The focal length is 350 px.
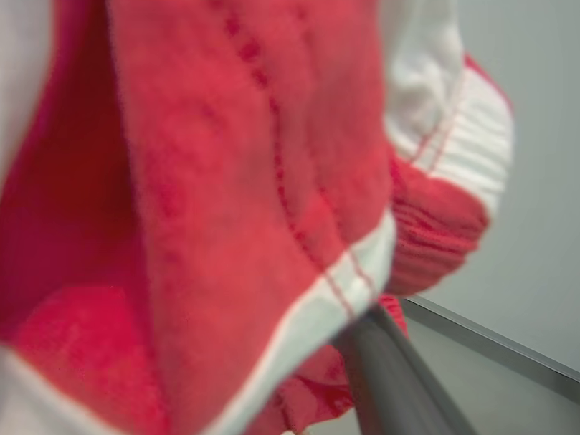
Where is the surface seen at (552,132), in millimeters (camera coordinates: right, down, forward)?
(339, -111, 519)

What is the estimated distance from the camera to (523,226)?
585 mm

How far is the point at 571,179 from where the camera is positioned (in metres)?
0.534

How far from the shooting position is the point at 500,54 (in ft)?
1.646

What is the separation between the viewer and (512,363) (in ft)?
2.316

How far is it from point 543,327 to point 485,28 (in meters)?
0.473

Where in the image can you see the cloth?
[208,206]

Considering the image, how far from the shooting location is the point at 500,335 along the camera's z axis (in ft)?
2.243

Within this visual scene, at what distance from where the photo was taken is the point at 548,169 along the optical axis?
539mm

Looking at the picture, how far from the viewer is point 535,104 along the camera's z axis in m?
0.512

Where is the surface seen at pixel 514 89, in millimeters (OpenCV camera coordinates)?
(291, -169, 512)

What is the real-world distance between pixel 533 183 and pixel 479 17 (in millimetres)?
239

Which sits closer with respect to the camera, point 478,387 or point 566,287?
point 566,287

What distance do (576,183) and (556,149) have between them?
5.5cm

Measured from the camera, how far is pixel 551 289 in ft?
1.998

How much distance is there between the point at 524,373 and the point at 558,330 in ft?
0.431
